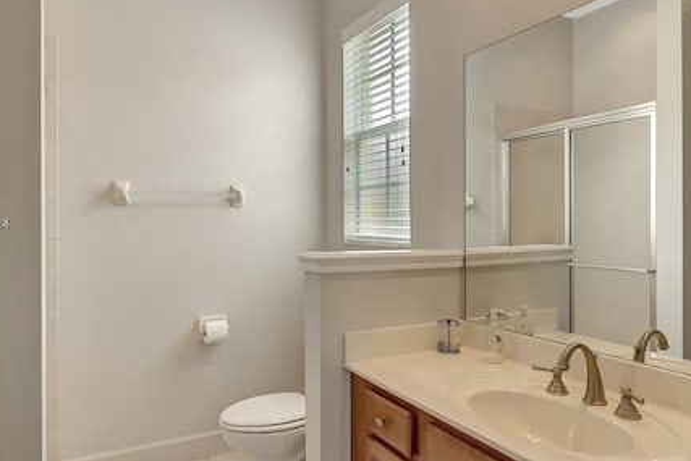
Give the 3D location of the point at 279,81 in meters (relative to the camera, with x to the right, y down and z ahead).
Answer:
(-0.40, -0.88, 2.85)

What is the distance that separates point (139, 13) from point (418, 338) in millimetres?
2109

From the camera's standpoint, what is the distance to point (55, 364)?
2.26m

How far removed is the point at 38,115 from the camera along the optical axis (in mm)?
1168

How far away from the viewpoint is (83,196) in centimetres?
231

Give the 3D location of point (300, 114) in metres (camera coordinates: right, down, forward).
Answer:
(-0.28, -0.70, 2.92)

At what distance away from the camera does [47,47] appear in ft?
7.17

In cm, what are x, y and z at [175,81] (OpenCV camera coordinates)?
(-91, -79, 254)

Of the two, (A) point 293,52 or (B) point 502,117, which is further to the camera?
(A) point 293,52

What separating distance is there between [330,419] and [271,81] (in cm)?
194

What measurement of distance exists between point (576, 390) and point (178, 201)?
6.56 feet

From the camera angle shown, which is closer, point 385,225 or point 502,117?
point 502,117

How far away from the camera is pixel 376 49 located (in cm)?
257

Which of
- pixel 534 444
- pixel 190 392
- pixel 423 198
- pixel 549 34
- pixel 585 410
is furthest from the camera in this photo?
pixel 190 392

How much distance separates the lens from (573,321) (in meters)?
1.54

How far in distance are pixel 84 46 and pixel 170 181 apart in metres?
0.76

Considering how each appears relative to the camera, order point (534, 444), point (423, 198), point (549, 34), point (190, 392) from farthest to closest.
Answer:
point (190, 392)
point (423, 198)
point (549, 34)
point (534, 444)

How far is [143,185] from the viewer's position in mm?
2453

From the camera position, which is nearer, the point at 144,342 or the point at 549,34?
the point at 549,34

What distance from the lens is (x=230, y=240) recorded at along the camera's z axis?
8.82ft

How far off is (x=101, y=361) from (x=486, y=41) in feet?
7.44

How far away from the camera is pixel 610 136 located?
144cm

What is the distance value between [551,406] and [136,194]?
2055mm
